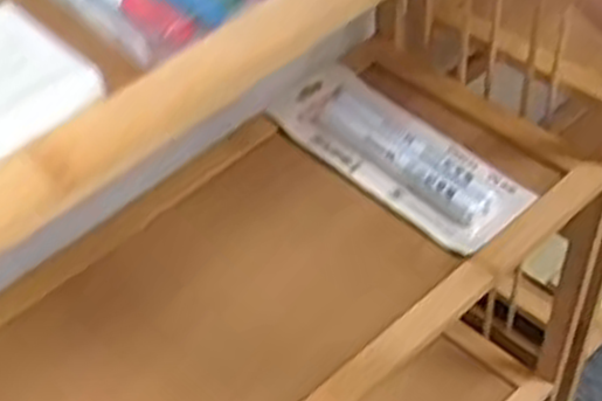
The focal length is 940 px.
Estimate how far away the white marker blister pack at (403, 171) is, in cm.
67.5
